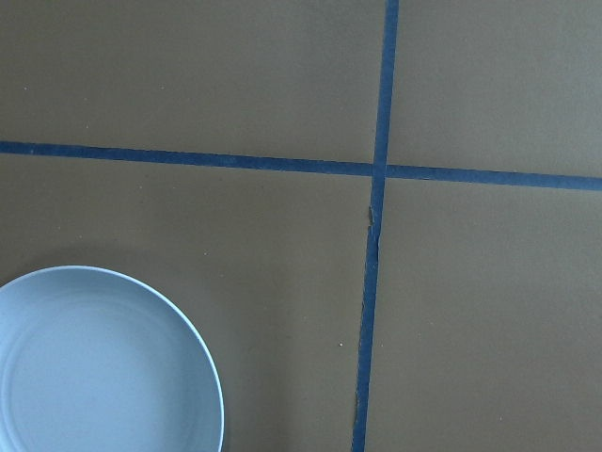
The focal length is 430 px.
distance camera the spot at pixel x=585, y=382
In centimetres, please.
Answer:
34.2 cm
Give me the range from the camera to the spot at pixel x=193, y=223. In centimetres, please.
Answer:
35.5 cm
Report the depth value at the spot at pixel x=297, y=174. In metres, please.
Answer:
0.350 m
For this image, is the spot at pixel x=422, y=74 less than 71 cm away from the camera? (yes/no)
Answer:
yes
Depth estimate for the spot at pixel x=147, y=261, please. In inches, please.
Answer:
14.1 in
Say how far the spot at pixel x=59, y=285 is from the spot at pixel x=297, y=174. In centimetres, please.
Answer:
20.8 cm
